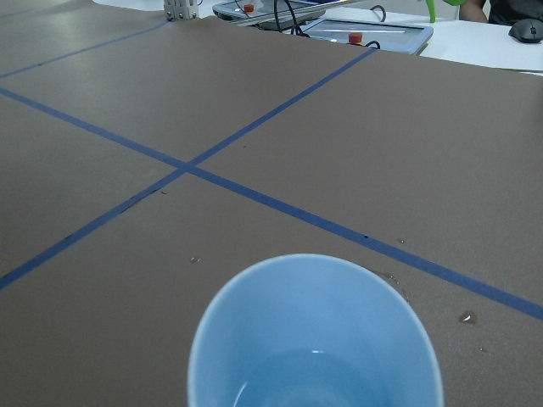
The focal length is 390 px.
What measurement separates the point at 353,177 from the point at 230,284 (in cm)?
19.8

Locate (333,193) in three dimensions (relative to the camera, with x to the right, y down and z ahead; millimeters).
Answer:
(49, -7, 311)

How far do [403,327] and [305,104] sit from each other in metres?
0.33

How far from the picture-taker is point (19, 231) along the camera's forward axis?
0.943 ft

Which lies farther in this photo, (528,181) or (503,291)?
(528,181)

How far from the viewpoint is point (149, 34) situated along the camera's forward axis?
2.290 ft

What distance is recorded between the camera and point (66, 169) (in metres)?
0.35

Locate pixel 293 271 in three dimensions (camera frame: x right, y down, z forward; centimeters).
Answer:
(1.0, 3.0, 16.8)

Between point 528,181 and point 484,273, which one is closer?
point 484,273

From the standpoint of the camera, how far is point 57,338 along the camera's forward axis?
21.5 centimetres

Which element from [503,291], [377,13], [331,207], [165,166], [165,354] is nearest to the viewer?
[165,354]

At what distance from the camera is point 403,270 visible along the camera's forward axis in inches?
9.69

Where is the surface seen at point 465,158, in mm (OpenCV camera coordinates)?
(171, -38, 346)

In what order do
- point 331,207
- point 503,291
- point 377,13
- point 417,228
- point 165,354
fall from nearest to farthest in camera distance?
point 165,354 < point 503,291 < point 417,228 < point 331,207 < point 377,13

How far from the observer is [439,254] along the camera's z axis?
0.839 ft

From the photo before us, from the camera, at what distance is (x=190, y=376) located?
0.14 metres

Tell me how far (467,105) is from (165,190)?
13.23 inches

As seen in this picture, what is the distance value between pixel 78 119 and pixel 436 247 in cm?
38.8

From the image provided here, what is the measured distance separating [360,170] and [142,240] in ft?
0.61

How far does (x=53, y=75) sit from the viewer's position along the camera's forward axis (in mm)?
551

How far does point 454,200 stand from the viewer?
0.30 metres

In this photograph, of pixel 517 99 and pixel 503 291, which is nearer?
pixel 503 291

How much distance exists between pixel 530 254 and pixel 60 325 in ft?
0.96
